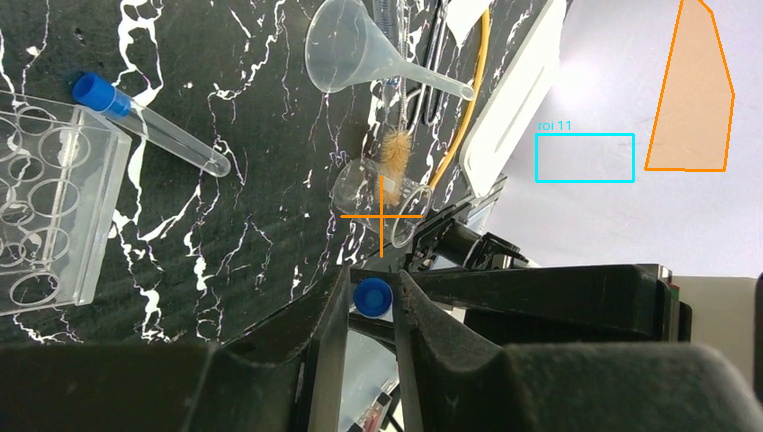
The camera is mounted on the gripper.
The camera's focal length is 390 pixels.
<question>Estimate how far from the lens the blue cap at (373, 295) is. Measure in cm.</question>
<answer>~13.4 cm</answer>
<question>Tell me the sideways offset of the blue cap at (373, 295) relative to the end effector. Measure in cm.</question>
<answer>right 0.2 cm</answer>
